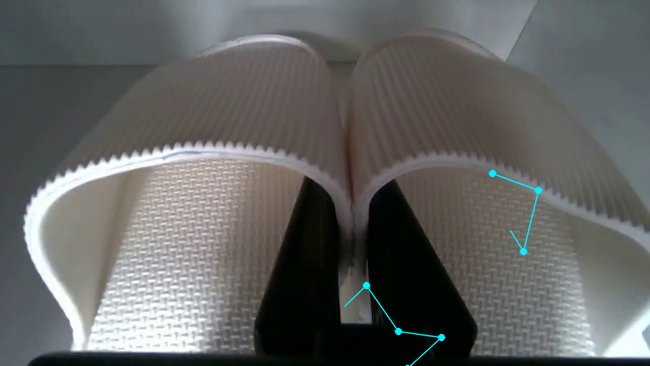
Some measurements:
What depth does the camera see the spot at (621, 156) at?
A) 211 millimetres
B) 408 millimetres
A
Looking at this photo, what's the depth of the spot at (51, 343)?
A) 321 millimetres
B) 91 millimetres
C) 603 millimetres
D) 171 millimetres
D
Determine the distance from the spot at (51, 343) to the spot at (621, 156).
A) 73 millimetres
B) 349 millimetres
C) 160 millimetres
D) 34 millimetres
B
